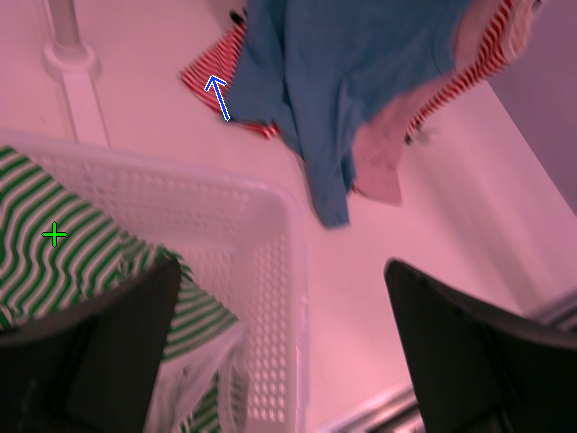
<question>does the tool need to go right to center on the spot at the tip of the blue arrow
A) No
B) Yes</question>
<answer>A) No</answer>
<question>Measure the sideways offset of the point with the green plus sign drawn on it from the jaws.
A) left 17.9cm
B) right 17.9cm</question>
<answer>A) left 17.9cm</answer>
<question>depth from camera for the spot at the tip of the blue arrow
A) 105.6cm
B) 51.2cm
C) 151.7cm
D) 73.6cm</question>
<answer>B) 51.2cm</answer>
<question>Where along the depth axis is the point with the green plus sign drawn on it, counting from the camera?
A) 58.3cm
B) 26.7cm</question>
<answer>B) 26.7cm</answer>
